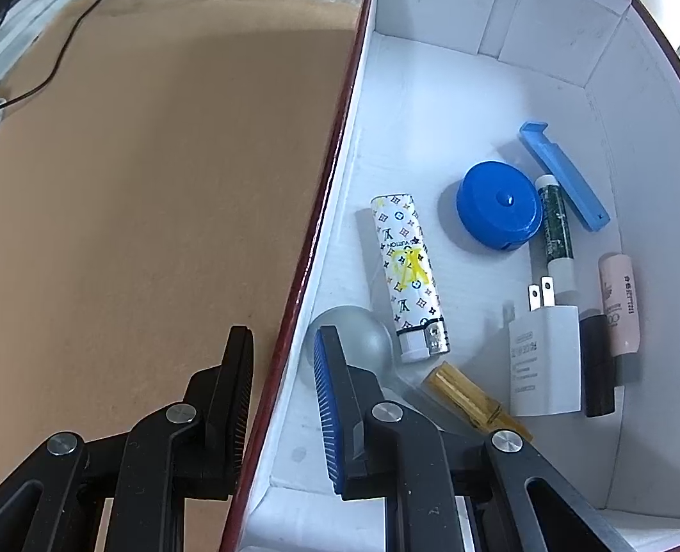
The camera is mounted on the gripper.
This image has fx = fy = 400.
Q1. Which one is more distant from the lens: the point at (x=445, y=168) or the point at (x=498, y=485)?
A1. the point at (x=445, y=168)

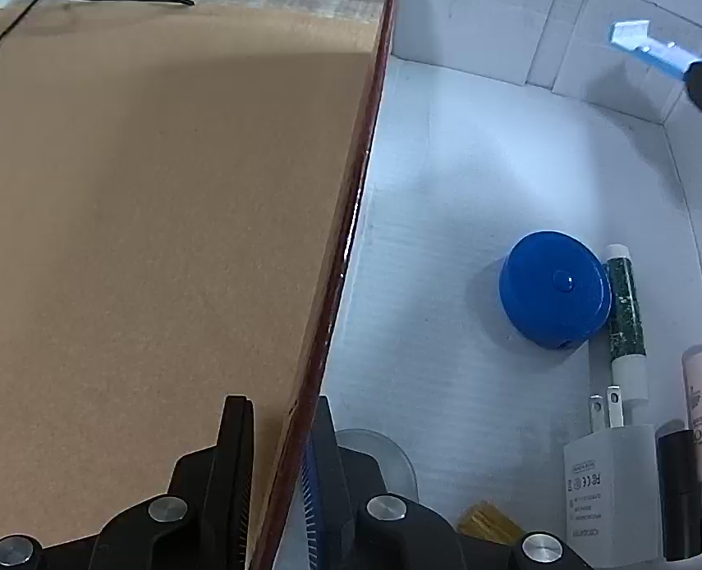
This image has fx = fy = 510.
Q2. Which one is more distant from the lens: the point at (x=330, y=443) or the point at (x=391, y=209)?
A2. the point at (x=391, y=209)

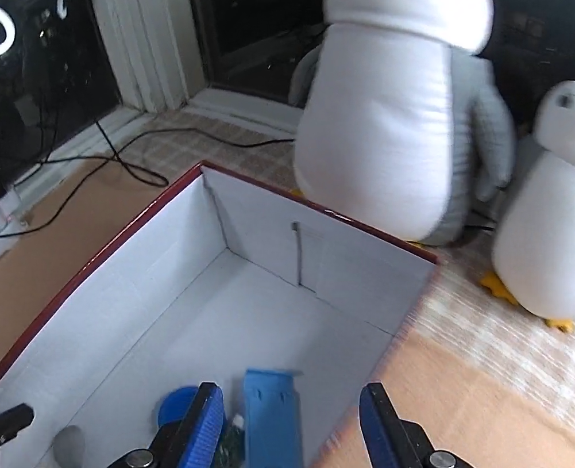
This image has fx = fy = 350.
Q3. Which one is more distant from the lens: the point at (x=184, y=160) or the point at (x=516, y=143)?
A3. the point at (x=184, y=160)

